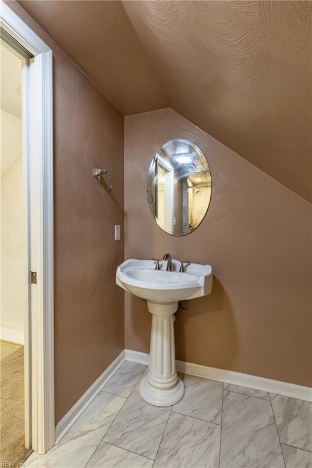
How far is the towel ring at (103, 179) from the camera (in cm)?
149.0
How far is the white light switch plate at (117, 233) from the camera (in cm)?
174.9
